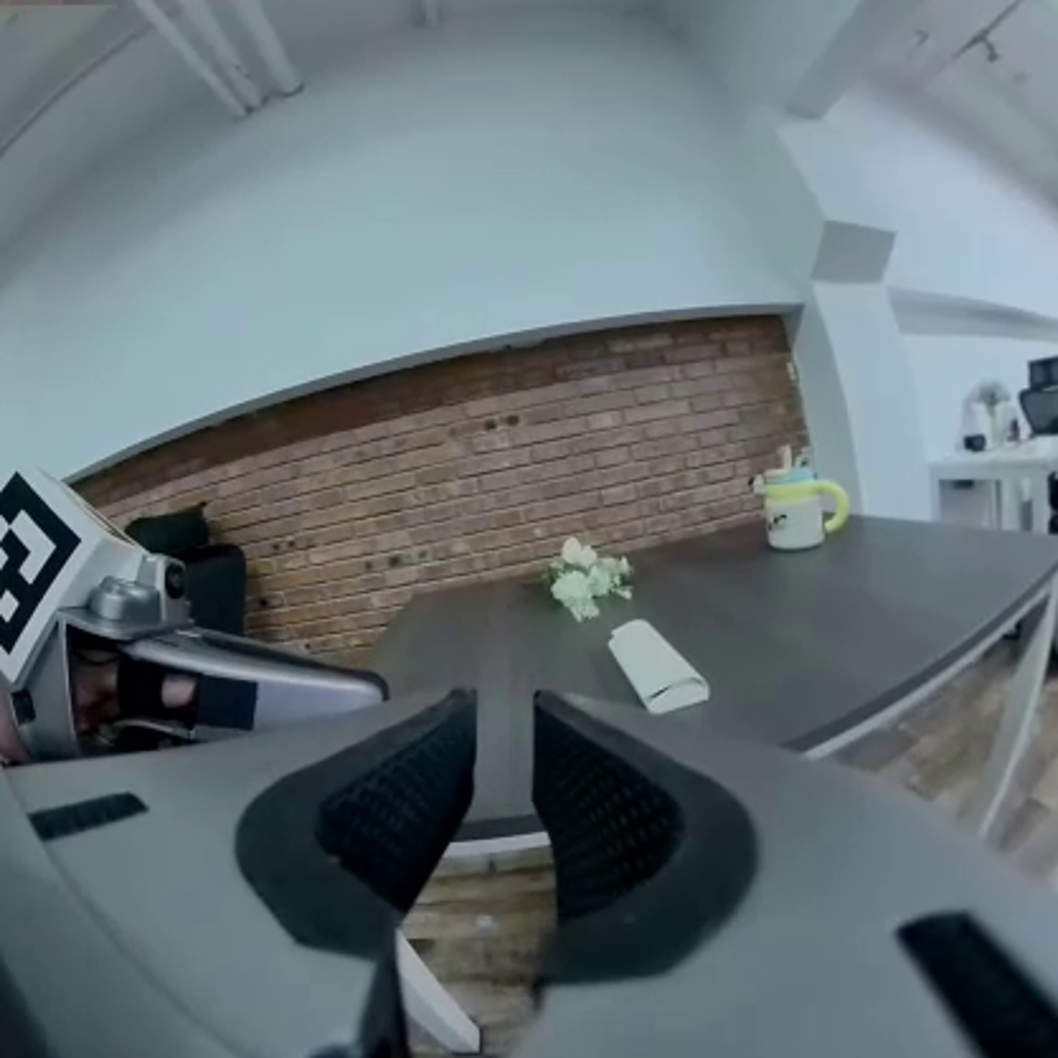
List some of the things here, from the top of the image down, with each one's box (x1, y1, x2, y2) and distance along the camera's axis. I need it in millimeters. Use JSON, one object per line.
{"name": "yellow and white mug", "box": [761, 469, 850, 551], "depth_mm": 657}
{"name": "black office chair", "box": [127, 505, 249, 637], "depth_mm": 1037}
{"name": "white flower bunch", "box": [548, 538, 632, 622], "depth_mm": 706}

